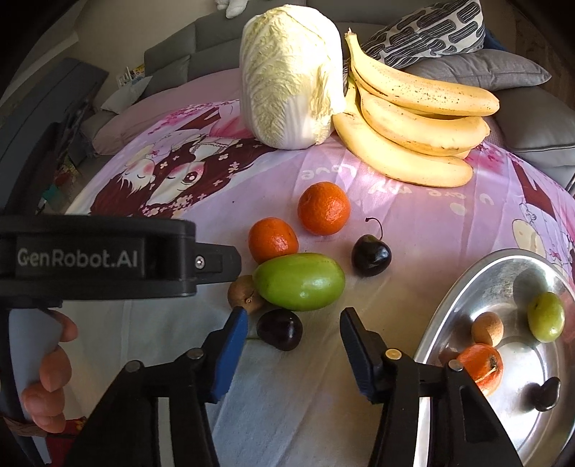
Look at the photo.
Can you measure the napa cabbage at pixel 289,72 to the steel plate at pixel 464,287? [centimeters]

20.4 centimeters

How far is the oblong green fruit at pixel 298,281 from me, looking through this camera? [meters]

0.121 meters

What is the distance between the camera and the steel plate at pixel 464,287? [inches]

3.9 inches

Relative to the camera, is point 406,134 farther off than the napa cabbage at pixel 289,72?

yes

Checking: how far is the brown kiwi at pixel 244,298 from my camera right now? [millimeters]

132 millimeters

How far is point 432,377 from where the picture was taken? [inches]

2.4 inches

